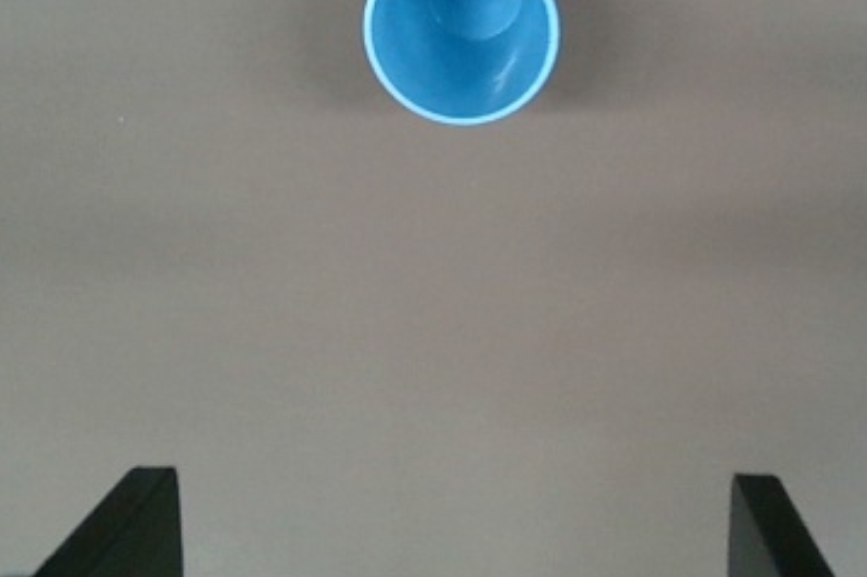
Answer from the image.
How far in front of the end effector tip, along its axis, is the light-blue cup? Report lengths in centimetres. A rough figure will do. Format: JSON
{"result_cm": 33}
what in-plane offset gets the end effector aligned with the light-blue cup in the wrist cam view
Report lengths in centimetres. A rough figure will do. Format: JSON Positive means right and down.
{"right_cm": -2, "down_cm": -9}
